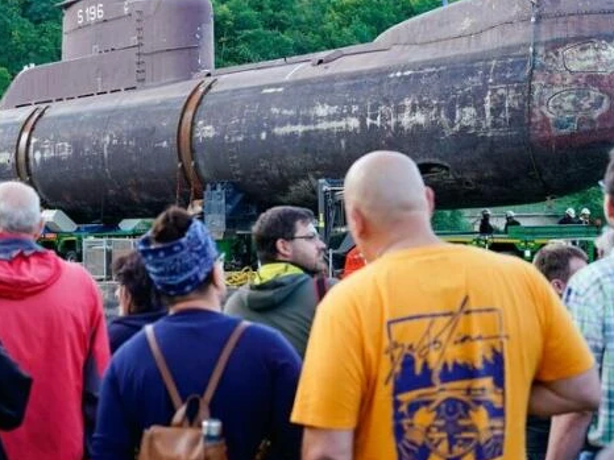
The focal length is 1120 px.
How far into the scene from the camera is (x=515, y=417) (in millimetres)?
3602

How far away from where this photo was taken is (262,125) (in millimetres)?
18885

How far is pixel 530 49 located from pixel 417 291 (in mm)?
12722

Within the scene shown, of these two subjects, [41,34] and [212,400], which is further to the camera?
[41,34]

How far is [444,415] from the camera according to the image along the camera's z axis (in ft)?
11.4

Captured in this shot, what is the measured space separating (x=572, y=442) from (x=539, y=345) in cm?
94

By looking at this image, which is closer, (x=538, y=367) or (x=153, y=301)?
(x=538, y=367)

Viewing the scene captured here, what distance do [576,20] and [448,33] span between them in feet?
7.60

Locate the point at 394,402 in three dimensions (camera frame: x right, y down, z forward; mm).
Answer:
(266, 527, 3467)

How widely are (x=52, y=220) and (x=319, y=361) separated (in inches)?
777

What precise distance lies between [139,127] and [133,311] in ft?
54.9

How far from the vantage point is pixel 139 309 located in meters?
4.81

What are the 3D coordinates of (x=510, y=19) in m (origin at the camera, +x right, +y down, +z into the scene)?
(2.88, -3.00, 16.04)

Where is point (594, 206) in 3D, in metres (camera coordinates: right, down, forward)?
(13.89, -1.16, 55.18)

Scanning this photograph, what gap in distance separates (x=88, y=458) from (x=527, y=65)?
11981 millimetres

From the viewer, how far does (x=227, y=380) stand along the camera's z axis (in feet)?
11.9

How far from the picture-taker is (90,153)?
2228 cm

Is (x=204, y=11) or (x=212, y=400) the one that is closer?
(x=212, y=400)

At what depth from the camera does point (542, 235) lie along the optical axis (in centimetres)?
1700

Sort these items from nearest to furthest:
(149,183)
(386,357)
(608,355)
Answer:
(386,357), (608,355), (149,183)

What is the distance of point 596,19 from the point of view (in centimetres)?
1527

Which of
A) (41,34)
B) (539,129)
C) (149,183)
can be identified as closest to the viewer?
(539,129)

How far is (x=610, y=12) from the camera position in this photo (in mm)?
15283
